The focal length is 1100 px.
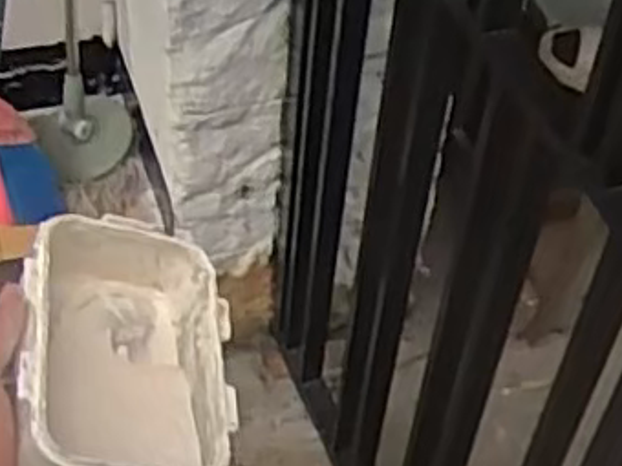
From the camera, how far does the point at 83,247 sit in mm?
578

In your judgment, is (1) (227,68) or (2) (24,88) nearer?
(1) (227,68)

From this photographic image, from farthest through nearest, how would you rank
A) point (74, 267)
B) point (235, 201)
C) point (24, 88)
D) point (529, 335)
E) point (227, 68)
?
point (529, 335), point (24, 88), point (235, 201), point (227, 68), point (74, 267)

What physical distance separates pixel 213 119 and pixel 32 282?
1.034 metres

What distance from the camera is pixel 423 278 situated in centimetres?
215.5

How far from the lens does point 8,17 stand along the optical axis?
176.1 centimetres

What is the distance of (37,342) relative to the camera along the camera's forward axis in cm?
50.6

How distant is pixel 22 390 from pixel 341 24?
106.5 cm

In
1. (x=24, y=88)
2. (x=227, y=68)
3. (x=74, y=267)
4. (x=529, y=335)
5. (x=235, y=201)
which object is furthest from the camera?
(x=529, y=335)

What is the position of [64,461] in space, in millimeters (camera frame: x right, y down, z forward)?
(-106, 99, 476)

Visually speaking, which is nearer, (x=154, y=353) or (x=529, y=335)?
(x=154, y=353)

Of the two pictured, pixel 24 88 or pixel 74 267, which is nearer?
pixel 74 267

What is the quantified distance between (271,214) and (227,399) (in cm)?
120.4

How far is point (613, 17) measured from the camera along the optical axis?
836 mm

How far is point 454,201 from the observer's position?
220.4 centimetres

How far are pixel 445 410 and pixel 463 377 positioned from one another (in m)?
0.057

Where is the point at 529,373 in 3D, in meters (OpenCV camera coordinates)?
(0.401, 0.258, 2.013)

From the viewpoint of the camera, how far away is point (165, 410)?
554 mm

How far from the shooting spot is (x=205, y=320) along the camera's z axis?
1.881 ft

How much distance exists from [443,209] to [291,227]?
0.538 m

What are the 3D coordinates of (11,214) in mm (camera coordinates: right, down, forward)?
(-489, -30, 1810)

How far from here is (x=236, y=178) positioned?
1.655 m

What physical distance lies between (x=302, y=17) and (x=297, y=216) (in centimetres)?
40.8
